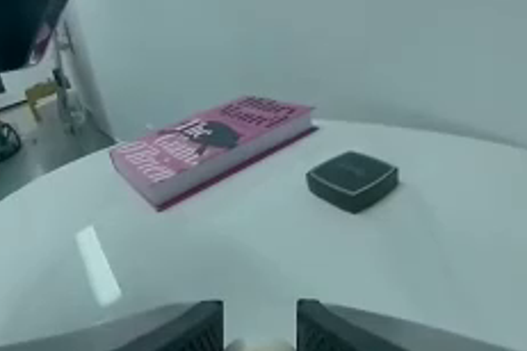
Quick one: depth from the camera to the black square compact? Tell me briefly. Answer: 30.1 cm, roughly.
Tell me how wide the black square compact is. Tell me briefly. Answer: About 7.0 cm across.
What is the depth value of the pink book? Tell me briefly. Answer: Somewhere near 40.4 cm.
